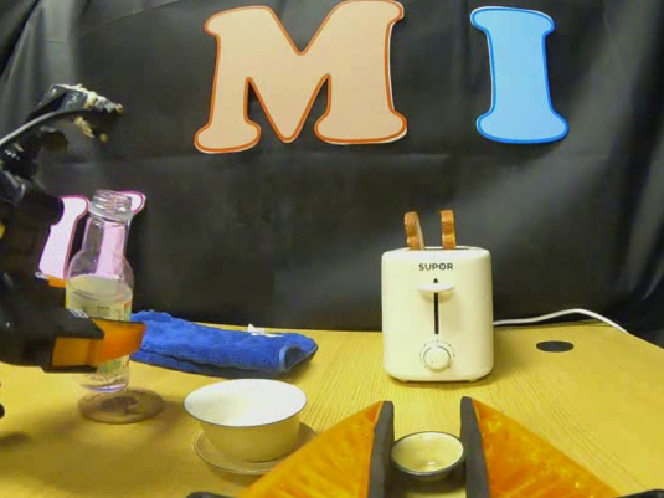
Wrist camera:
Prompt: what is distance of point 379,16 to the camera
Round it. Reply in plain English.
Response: From where the picture was taken, point 379,16 is about 63 cm away.

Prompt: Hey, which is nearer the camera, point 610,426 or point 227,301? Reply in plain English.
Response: Of point 610,426 and point 227,301, the one in front from the camera's view is point 610,426.

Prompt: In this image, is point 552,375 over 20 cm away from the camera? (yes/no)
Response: Yes

